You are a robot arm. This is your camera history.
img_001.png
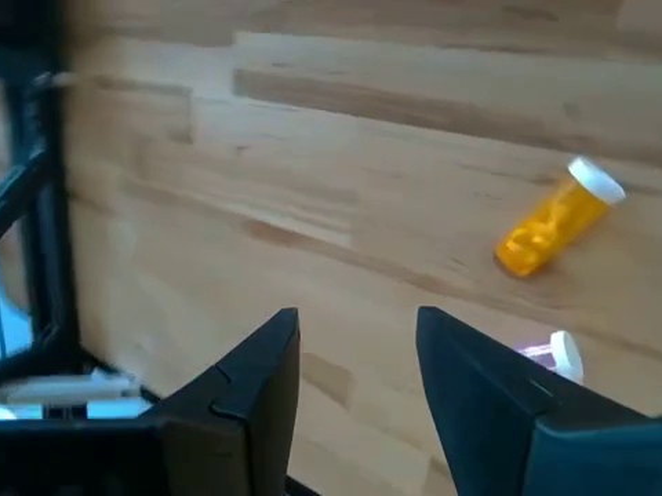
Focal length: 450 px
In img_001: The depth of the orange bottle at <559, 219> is 0.228 metres.
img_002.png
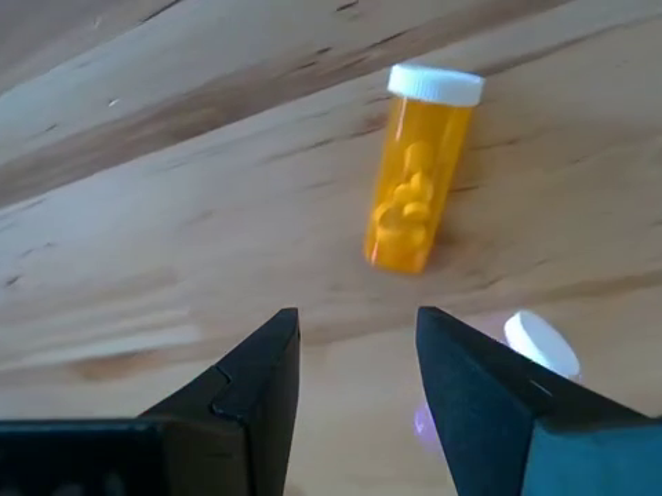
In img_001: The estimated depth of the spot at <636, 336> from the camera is 0.235 metres.
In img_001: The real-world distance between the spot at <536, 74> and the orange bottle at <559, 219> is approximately 0.074 metres.
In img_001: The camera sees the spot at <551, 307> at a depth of 0.253 metres.
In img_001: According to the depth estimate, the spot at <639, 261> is 0.227 metres from the camera.
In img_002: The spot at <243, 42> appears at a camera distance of 0.154 metres.
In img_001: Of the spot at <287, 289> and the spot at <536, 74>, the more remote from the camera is the spot at <287, 289>.
